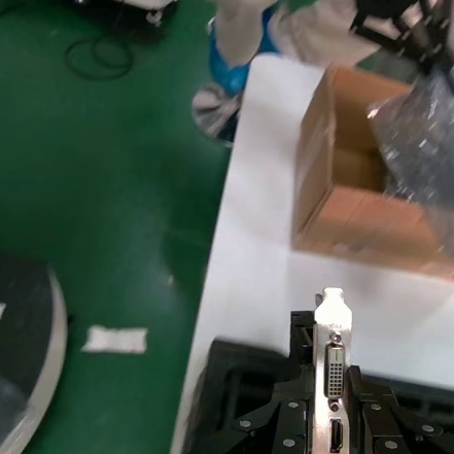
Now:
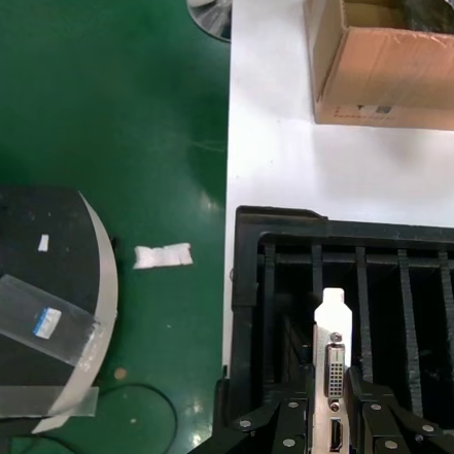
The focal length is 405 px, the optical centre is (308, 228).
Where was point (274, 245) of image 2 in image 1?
[240, 374]
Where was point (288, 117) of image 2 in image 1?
[269, 241]
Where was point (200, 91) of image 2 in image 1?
[188, 183]
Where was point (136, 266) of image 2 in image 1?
[85, 347]
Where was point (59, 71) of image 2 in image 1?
[57, 143]
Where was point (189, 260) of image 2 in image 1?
[143, 349]
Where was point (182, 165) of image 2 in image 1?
[156, 250]
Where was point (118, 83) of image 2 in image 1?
[112, 164]
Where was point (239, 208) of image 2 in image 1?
[215, 340]
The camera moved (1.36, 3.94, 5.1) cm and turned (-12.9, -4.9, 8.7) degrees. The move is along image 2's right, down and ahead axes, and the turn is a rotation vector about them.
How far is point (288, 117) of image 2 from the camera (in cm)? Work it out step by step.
Match in image 1: (269, 241)
Lens distortion: small
With the camera's turn undone = (269, 241) rotated by (12.9, 4.9, -8.7) degrees = (299, 153)
Parallax in y = 153 - 117 = 36 px
Pixels from centre = 153 - 228 = -75 px
Depth = (focal length * move down - pixels from centre * move ahead) / parallax = (405 * 3.94 - (-75) * 5.1) / 36 = (1595.7 - (-382.5)) / 36 = 1978.2 / 36 = 55.0 cm
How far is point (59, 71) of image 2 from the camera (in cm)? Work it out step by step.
Match in image 1: (57, 143)
Lens distortion: too large to triangulate
Depth by eye ≈ 126.9 cm
